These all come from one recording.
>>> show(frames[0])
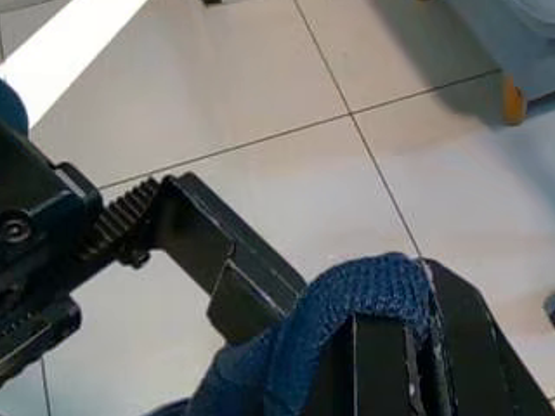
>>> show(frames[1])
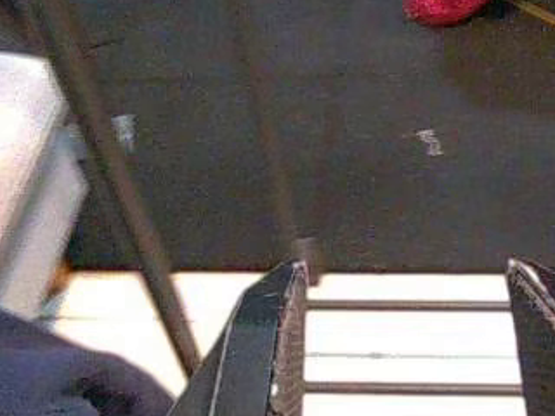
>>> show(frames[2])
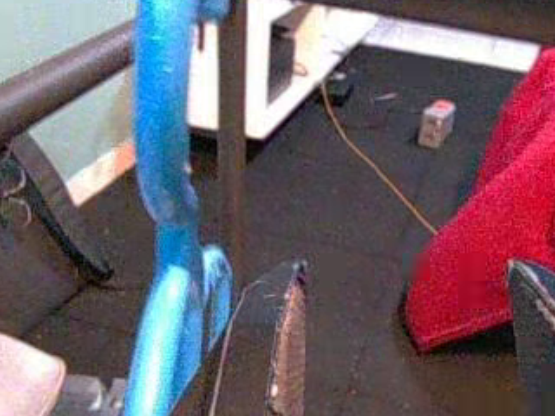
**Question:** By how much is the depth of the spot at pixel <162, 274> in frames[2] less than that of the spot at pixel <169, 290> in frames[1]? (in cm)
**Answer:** 29.5cm.

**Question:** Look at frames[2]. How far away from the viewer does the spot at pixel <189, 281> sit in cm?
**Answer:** 10.5cm.

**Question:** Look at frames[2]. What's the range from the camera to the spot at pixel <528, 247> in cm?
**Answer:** 121.8cm.

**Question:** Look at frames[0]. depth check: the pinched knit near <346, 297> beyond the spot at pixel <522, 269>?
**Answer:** No.

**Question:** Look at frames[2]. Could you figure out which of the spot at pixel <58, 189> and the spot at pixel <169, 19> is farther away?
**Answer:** The spot at pixel <58, 189>.

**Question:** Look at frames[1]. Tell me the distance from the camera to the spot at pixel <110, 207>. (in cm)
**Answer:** 34.1cm.

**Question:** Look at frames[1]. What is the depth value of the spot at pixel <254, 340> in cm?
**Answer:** 8.6cm.

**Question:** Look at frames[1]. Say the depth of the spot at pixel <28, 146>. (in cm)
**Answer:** 77.2cm.

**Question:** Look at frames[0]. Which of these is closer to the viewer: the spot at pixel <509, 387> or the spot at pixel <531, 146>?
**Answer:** The spot at pixel <509, 387>.

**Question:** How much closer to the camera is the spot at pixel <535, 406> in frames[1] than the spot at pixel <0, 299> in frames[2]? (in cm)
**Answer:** 120.4cm.

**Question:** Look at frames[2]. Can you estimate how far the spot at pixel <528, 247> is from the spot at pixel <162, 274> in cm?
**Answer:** 120.8cm.

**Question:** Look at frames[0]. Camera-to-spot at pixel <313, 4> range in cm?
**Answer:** 132.2cm.

